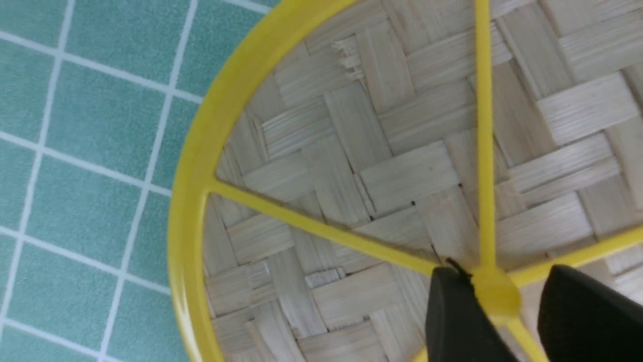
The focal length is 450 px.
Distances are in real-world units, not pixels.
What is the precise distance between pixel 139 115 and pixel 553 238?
0.155 meters

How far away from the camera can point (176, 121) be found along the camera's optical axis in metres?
0.179

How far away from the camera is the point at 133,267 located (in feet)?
0.620

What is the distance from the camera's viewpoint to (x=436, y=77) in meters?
0.141

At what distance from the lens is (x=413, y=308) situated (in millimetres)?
144

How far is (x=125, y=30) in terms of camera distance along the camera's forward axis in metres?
0.177

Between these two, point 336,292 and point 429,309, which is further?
point 336,292

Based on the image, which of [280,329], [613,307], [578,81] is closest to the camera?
[613,307]

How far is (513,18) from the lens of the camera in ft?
0.456

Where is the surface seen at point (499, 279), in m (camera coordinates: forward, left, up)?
(0.125, -0.048, -0.025)

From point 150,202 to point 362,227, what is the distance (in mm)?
92

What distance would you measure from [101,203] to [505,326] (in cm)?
15.8

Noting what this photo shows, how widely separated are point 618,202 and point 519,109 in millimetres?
40

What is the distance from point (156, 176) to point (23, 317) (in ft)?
0.292

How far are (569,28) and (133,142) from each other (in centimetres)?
16.0

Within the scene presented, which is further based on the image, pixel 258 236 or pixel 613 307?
pixel 258 236

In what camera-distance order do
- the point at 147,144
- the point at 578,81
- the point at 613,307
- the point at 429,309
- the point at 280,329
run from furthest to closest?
the point at 147,144, the point at 280,329, the point at 578,81, the point at 429,309, the point at 613,307

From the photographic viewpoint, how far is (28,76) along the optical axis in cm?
18.4

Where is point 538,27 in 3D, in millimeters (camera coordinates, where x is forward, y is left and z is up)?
(138, -65, 48)

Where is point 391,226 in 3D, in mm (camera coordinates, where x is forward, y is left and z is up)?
(143, -21, -13)

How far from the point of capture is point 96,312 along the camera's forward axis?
0.194m

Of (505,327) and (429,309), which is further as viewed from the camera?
(505,327)

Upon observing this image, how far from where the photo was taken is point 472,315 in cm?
9.2
